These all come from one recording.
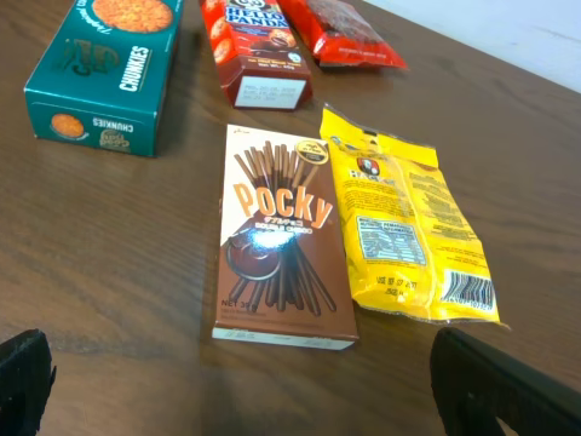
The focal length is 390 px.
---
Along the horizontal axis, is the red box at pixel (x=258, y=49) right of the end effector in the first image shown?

Yes.

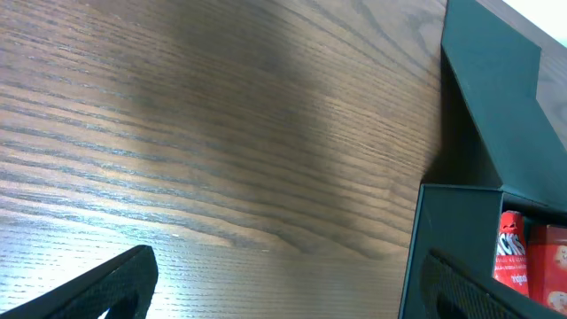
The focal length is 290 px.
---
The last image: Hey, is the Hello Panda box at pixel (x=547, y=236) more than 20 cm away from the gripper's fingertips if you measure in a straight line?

Yes.

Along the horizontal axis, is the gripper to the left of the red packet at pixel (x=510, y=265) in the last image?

Yes.

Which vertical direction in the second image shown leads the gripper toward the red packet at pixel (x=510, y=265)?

down

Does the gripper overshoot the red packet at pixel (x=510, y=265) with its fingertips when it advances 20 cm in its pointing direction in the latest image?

Yes.

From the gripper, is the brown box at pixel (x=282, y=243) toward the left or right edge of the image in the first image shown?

right

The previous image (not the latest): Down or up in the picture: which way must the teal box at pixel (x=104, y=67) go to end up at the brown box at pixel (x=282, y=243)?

down

